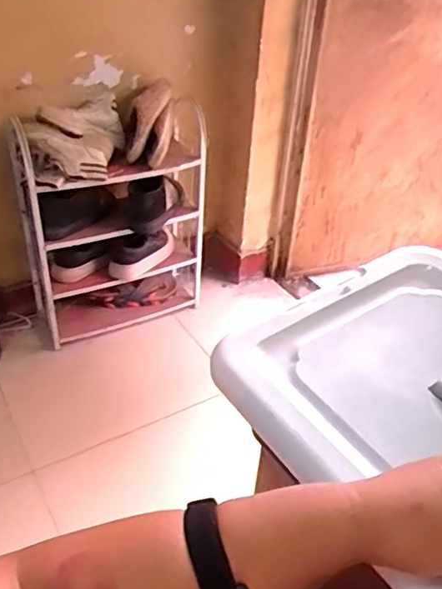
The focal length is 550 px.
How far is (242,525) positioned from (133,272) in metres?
1.286

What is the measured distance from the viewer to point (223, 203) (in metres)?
1.934

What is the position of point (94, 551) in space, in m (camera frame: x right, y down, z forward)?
(-0.075, 0.153, 0.321)

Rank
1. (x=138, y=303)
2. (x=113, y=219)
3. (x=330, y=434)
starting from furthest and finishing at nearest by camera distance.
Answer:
1. (x=138, y=303)
2. (x=113, y=219)
3. (x=330, y=434)

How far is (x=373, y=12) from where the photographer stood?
153.1cm

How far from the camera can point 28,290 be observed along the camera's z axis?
1631 millimetres

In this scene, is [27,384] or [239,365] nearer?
[239,365]

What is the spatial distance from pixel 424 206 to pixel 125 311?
3.726 ft

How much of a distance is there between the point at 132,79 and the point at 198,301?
685mm

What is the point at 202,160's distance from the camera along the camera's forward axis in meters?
1.522

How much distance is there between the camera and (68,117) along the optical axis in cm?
138.3

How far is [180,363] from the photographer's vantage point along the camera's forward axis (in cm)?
155.5

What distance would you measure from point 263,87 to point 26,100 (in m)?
0.665

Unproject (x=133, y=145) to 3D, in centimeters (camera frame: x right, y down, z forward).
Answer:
(-22.4, -38.3, 140.0)

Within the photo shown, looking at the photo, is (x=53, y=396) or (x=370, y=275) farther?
(x=53, y=396)

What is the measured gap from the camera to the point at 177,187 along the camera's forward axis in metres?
1.601

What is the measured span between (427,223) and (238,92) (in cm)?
86.2

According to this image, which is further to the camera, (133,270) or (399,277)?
(133,270)

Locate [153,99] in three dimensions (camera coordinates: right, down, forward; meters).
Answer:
(-0.174, -0.503, 1.410)

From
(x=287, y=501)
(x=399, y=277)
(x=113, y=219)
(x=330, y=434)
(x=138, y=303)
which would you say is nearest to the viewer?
(x=287, y=501)

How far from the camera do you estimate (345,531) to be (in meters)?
0.326

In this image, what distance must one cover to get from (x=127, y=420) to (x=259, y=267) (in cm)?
76.1

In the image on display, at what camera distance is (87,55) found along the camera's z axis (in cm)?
138.0
